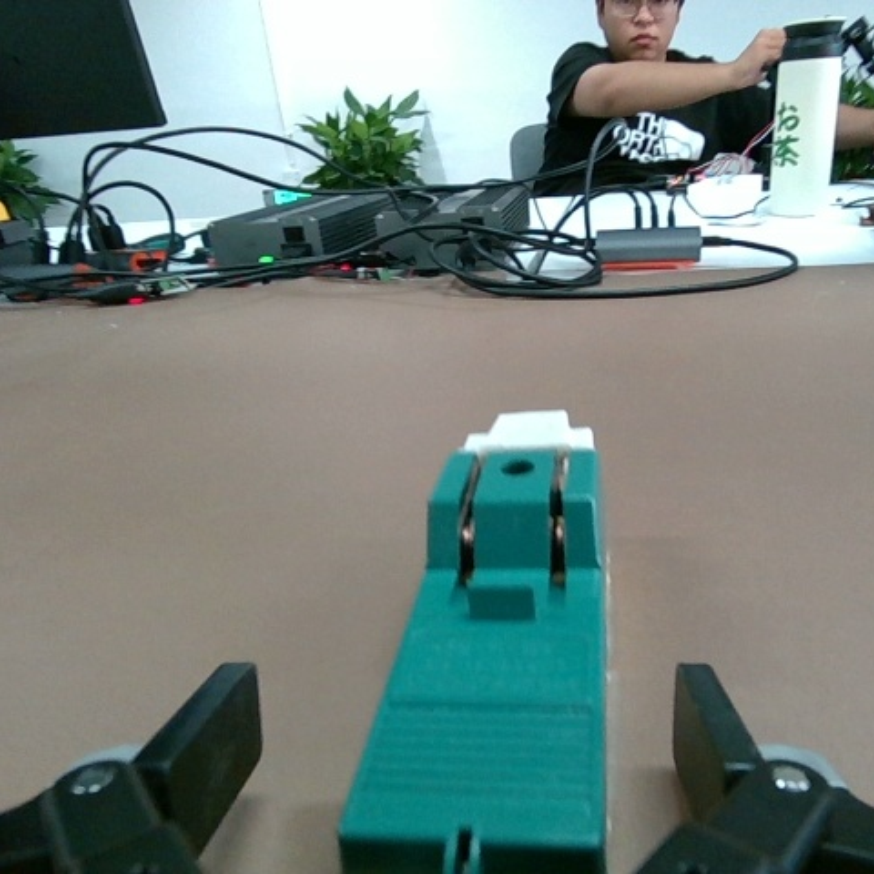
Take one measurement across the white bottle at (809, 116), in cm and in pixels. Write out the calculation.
Physical span ≈ 7.2 cm
Opposite edges: (774, 115), (836, 118)
Apparent span = √((836 − 774)² + (118 − 115)²) = 62 px
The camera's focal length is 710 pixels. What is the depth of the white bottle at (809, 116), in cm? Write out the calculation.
Depth = focal length × physical span ÷ apparent span = 710 × 7.2 ÷ 62 = 82.5 cm
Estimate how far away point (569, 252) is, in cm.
62.3
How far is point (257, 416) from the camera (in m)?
0.36
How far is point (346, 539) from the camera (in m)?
0.25
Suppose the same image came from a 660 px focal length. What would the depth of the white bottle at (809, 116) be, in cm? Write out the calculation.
Depth = focal length × physical span ÷ apparent span = 660 × 7.2 ÷ 62 = 76.6 cm
